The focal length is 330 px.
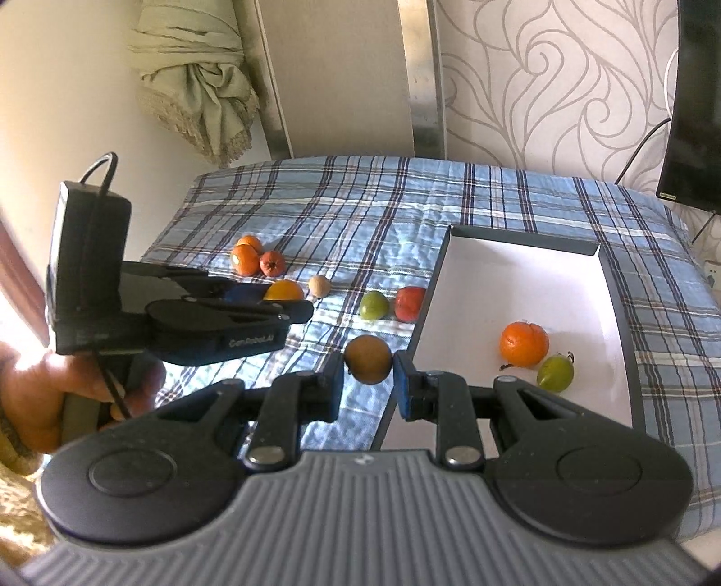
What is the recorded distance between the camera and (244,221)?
50.4 centimetres

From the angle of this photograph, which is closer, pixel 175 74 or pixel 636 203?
pixel 636 203

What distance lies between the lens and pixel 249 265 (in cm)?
38.1

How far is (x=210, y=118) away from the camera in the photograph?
571mm

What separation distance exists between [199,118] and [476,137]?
0.557m

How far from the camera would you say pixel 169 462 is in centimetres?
4.7

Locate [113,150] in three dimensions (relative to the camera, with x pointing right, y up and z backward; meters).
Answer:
(-0.511, 0.257, -0.501)

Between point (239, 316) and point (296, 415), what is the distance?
0.118 m

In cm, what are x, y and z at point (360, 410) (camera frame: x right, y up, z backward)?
(-0.4, -10.0, -23.7)

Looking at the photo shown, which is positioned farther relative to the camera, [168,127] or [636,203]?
[168,127]

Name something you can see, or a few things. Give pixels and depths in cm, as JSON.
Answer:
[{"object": "green fruit", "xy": [555, 372], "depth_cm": 20.7}, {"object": "small brown fruit", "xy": [368, 365], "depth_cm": 13.3}, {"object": "tray", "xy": [624, 325], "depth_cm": 21.4}]

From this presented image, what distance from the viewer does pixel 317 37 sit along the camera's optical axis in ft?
1.698

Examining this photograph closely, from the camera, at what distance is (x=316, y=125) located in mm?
650

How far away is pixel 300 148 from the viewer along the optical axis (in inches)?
27.57

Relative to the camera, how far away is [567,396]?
0.214 meters

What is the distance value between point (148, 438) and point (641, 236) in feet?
1.722

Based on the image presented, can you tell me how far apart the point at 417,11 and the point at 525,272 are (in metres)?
0.458

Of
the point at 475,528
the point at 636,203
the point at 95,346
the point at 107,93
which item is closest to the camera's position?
the point at 475,528
